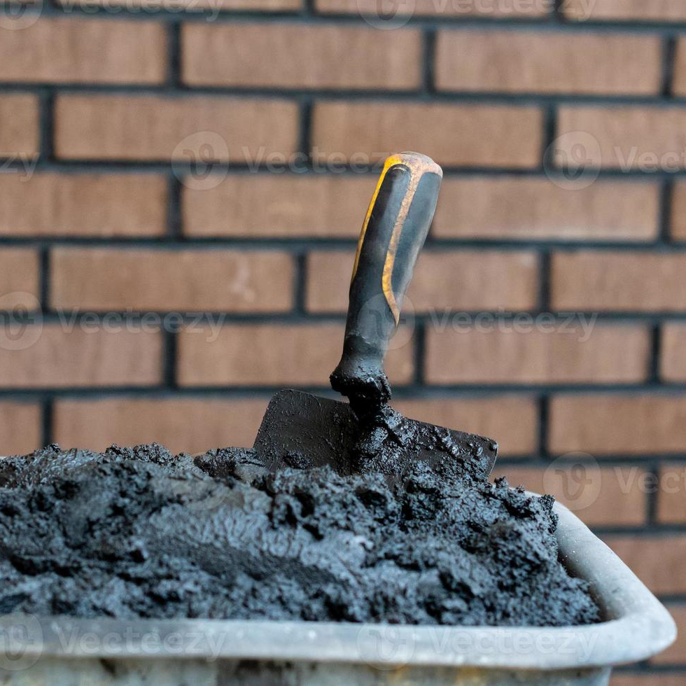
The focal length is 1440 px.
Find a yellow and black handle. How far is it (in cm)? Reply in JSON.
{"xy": [384, 271], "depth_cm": 73.2}
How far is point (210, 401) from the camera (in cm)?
116.0
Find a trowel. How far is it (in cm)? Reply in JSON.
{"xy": [368, 350], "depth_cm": 75.7}
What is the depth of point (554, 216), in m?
1.18
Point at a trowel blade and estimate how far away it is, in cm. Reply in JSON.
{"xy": [343, 432], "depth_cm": 78.1}
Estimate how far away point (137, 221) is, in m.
1.14
